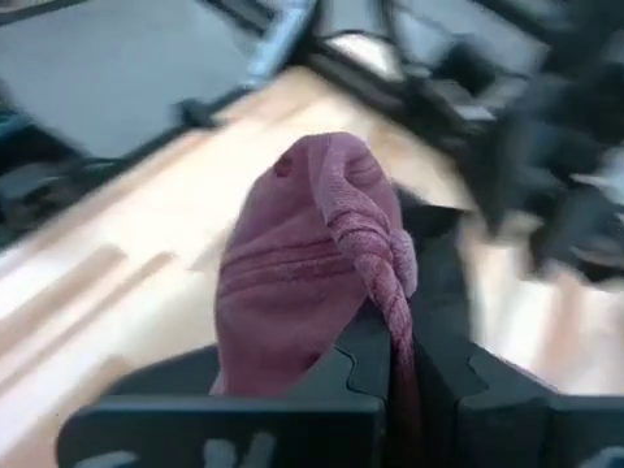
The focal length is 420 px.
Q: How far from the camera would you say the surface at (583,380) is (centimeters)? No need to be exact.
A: about 46 centimeters
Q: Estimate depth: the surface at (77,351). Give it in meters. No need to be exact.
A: about 0.37 meters
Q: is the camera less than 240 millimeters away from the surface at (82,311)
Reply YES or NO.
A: NO
